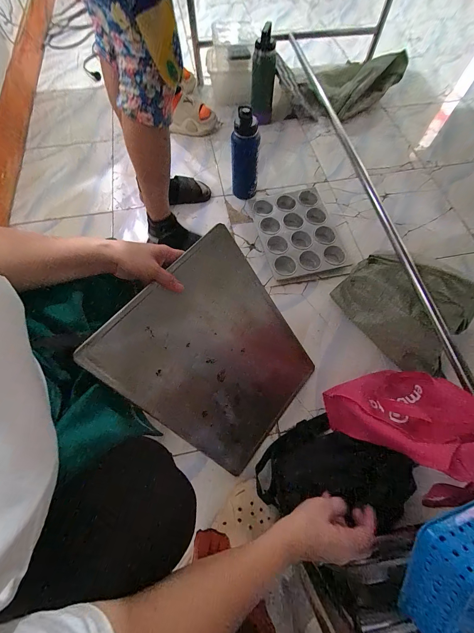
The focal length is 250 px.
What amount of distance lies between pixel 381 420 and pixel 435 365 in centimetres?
26.1

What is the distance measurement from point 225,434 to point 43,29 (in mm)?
2226

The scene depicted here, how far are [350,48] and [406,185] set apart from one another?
91.2 cm

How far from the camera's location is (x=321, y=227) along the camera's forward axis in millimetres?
842

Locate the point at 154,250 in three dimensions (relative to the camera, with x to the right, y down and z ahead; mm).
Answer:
(-132, -105, 401)

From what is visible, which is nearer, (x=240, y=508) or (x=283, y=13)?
(x=240, y=508)

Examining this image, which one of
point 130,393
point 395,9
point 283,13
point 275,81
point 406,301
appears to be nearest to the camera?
point 130,393

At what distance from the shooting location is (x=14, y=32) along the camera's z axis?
109.0cm

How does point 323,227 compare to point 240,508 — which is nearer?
point 240,508

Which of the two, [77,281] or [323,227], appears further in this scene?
[323,227]

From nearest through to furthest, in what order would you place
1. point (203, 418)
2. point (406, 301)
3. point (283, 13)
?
1. point (203, 418)
2. point (406, 301)
3. point (283, 13)

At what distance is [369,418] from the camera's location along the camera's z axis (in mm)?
473

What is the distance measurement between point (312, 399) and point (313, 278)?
0.361 m

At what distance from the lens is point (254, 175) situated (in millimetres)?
876

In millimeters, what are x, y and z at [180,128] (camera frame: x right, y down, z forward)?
(-238, -781, 1041)

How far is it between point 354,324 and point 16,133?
1.524 metres

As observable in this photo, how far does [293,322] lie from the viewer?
2.459 feet

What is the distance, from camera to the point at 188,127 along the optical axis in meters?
1.028

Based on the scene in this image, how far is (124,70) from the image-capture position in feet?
1.419

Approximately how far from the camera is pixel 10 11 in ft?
3.595

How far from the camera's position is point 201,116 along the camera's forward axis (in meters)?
1.031

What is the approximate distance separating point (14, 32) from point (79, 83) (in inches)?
10.18

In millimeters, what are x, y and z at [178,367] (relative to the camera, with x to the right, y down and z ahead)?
(-109, 94, 467)
